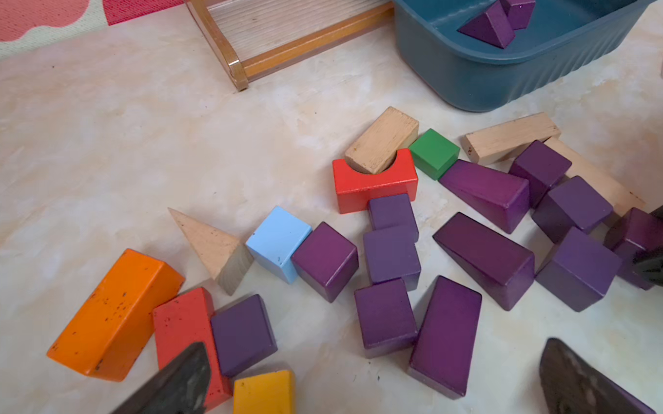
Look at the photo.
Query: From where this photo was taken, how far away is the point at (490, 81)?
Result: 24 centimeters
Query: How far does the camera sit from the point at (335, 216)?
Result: 25 centimeters
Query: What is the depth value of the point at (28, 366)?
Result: 23 centimeters
